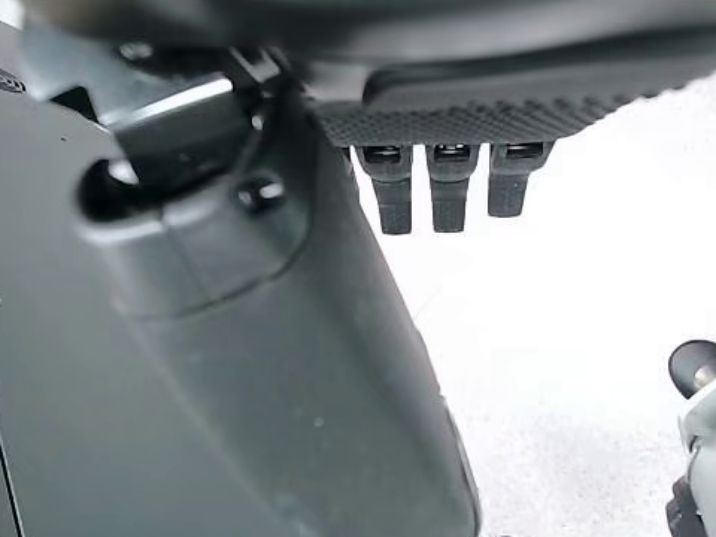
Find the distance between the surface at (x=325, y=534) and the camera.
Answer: Roughly 3.0 in
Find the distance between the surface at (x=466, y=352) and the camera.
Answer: Roughly 23.0 in
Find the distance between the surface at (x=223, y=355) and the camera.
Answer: Roughly 2.3 in
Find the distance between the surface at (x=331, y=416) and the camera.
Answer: Roughly 2.6 in
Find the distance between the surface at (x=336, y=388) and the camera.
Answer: Roughly 2.5 in
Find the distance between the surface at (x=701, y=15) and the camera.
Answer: Roughly 1.8 in
